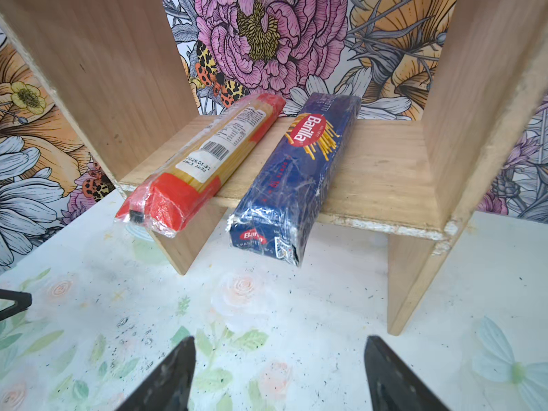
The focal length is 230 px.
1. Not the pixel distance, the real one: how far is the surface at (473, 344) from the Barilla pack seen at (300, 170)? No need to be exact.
That's roughly 35 cm.
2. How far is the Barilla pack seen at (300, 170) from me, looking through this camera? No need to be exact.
19 cm, roughly.
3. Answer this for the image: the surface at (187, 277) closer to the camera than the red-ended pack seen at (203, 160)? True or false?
false
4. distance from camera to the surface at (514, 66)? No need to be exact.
I'd say 12 cm.
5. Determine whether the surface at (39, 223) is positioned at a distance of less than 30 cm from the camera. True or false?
false
